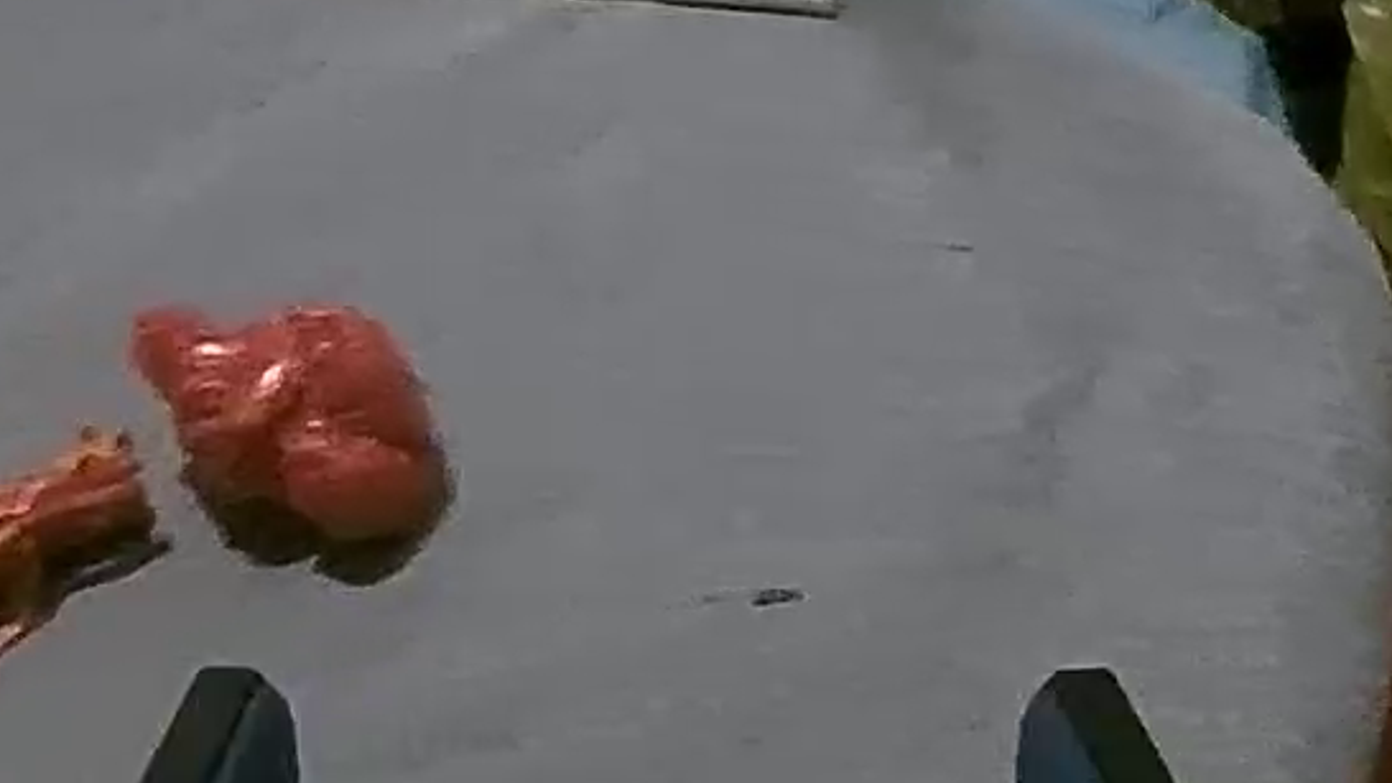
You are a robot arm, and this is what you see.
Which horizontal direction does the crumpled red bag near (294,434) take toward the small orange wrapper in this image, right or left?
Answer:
left
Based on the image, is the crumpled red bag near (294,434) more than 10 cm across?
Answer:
no
